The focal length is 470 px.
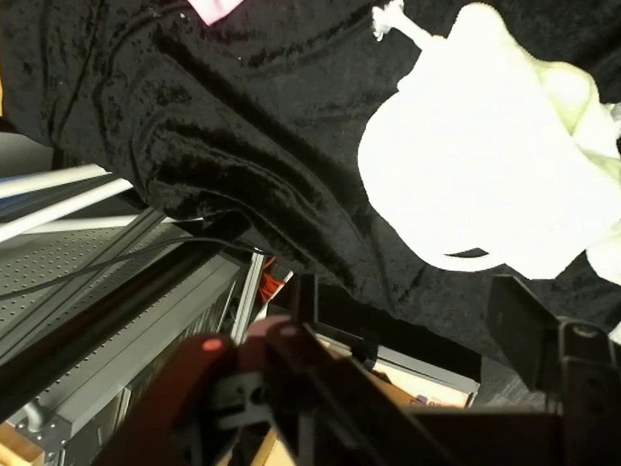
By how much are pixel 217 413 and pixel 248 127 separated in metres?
0.43

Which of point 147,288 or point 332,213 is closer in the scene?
point 147,288

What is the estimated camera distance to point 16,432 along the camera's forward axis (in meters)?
0.89

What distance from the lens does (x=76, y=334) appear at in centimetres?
32.4

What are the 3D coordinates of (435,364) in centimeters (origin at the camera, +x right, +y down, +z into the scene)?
(26.9, 28.5, 101.8)

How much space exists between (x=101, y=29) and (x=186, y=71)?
4.72 inches

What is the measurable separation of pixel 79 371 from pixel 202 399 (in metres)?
1.07

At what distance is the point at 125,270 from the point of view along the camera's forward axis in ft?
4.28

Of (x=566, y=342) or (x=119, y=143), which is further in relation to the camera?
(x=119, y=143)

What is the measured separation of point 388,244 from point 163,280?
0.23 meters

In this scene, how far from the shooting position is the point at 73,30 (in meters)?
0.55

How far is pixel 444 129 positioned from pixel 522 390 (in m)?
1.39

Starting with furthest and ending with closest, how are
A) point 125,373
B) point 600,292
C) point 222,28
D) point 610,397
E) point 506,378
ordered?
point 506,378, point 125,373, point 222,28, point 600,292, point 610,397

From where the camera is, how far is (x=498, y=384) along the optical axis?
1.54 m

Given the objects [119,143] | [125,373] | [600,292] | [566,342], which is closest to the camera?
[566,342]

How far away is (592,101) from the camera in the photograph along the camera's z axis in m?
0.35

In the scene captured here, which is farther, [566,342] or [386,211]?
[386,211]

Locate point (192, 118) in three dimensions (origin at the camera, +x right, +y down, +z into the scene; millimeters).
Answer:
(-132, -128, 533)

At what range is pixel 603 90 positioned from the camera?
384 millimetres

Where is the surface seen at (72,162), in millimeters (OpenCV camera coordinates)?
(-880, -262, 1770)

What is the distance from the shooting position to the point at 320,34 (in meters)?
0.45

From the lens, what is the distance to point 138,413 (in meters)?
0.09

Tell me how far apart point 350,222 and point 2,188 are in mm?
863
